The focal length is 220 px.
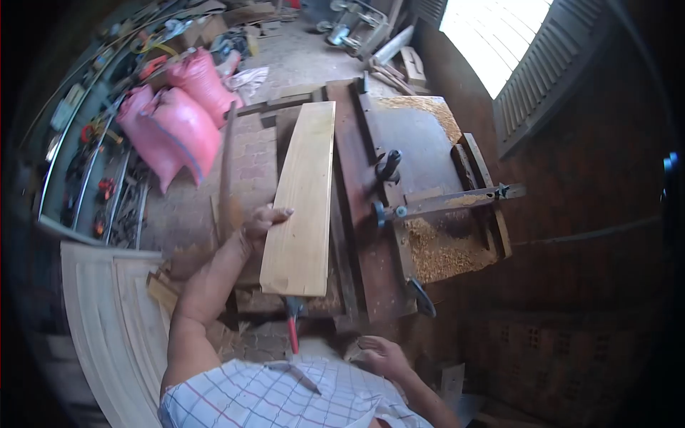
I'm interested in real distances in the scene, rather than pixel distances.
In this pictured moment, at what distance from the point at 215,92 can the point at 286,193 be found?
1.574 m

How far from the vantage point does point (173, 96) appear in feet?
3.528

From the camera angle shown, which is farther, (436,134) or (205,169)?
(205,169)

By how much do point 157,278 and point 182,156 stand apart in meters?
0.986

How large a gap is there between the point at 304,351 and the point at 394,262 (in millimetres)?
380

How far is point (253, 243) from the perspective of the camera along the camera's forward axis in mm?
432

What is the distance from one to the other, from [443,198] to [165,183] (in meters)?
2.070

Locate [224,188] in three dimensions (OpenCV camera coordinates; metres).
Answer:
(-0.422, -0.076, 0.698)

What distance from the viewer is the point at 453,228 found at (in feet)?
2.240

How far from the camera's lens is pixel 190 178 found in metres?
1.504

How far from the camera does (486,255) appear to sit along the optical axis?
0.624 m

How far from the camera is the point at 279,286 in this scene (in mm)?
364

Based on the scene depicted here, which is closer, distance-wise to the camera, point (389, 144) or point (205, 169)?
point (389, 144)

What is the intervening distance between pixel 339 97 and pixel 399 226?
570 millimetres

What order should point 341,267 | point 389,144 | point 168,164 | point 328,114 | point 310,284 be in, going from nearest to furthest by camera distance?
point 310,284, point 341,267, point 328,114, point 389,144, point 168,164

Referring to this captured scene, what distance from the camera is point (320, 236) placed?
0.424m

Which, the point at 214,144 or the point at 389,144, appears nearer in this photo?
the point at 389,144

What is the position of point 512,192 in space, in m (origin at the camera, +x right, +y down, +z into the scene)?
(0.592, -0.062, 0.604)

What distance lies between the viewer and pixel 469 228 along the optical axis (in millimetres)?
675

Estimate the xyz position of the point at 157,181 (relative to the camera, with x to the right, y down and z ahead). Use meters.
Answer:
(-1.693, -0.254, 1.450)

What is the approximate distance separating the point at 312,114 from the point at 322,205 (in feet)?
1.278

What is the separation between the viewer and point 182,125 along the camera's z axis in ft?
4.073

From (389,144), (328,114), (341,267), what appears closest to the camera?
(341,267)
